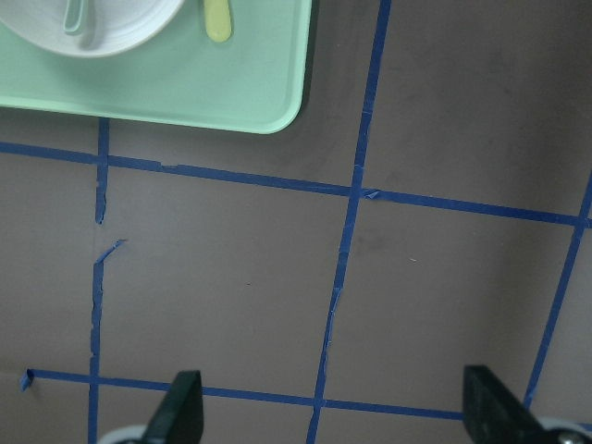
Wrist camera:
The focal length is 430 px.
> How far back from the lens is the point at (544, 123) in inches?
16.2
> What's the z-distance of the point at (284, 370) from the camera in inches?
18.3
> More than 30 inches between the camera and the point at (120, 195)? (Y/N)
N
> Which of these is closer to the viewer: the point at (428, 18) or the point at (130, 414)?
point at (428, 18)
> Could you estimate how far the point at (77, 382) is from the camera in inches?
18.1
> the depth at the point at (575, 24) in inches?
15.4
> How far do you reckon the point at (544, 123) is from the point at (284, 370) in inches?
14.3
> Distance, the point at (77, 382) to the point at (120, 195) in inches?
8.4
